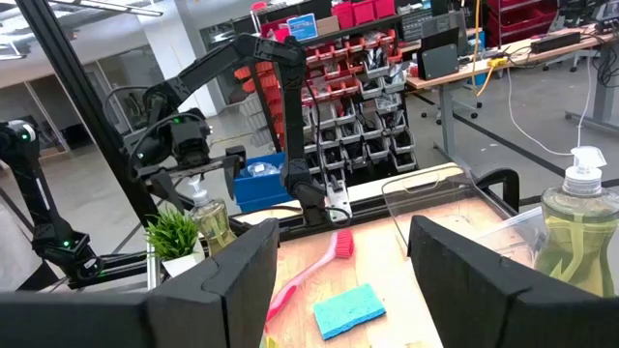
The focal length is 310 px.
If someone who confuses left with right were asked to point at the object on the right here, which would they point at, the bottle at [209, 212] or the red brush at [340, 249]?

The bottle.

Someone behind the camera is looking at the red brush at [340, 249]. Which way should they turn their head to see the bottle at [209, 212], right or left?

Left.

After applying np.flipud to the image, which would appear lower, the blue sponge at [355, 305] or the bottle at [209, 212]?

The bottle.

